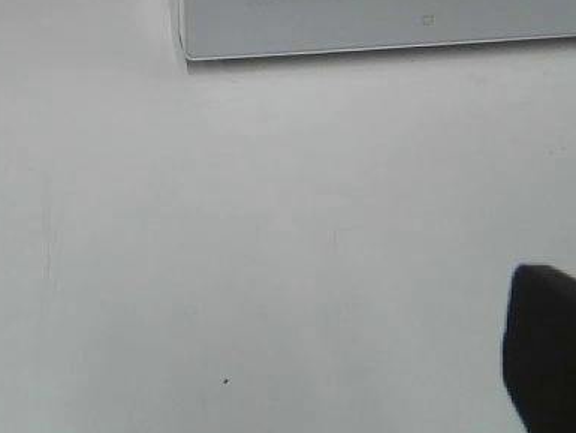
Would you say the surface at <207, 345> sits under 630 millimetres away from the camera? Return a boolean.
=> true
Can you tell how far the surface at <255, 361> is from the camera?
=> 395 millimetres
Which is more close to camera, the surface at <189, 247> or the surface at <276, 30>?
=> the surface at <189, 247>
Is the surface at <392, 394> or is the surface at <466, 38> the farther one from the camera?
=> the surface at <466, 38>
